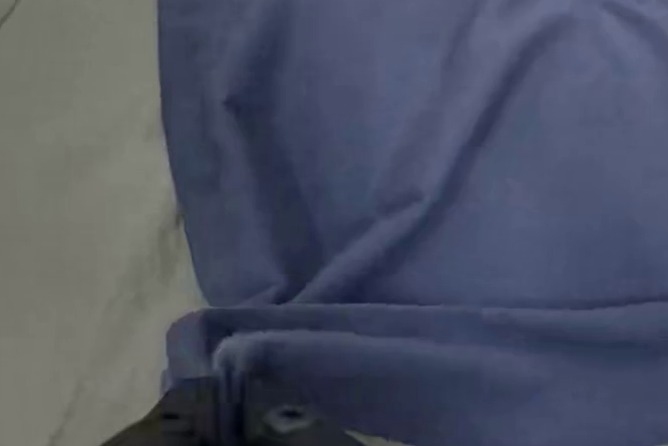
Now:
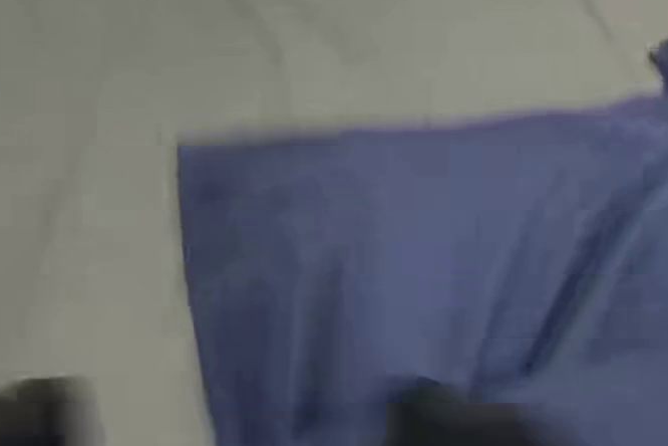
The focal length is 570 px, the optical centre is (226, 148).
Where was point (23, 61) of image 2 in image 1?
out of view
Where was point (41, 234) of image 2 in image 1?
out of view
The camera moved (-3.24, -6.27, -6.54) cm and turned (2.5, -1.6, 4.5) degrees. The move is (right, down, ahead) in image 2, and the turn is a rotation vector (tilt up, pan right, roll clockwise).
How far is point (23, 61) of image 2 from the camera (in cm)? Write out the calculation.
In image 1: out of view, so can't triangulate
Estimated depth: about 53.4 cm
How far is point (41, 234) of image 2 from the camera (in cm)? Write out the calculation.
In image 1: out of view, so can't triangulate
Estimated depth: about 37.7 cm
